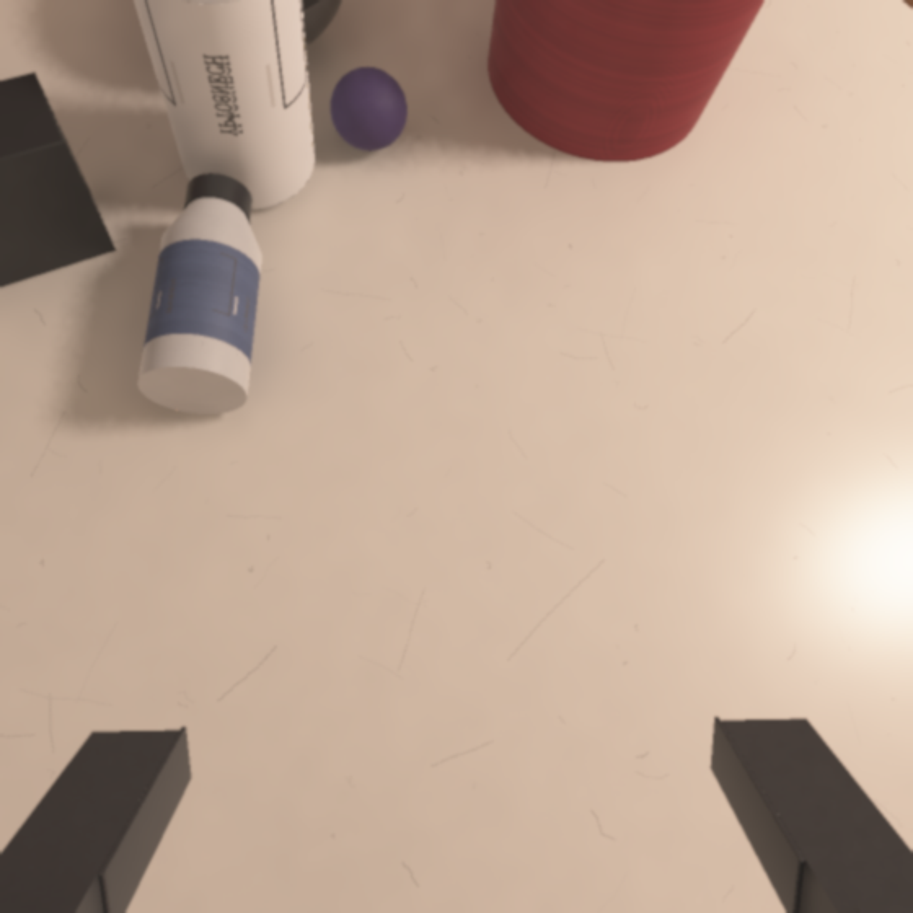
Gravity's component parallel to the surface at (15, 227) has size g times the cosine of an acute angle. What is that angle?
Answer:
0°
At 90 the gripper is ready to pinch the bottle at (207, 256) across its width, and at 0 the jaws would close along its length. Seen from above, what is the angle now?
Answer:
89°
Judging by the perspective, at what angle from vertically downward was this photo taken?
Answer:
23°
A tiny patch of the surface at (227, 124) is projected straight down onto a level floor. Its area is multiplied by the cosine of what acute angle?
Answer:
90°
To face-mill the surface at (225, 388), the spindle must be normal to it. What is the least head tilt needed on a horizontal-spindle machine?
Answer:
0°
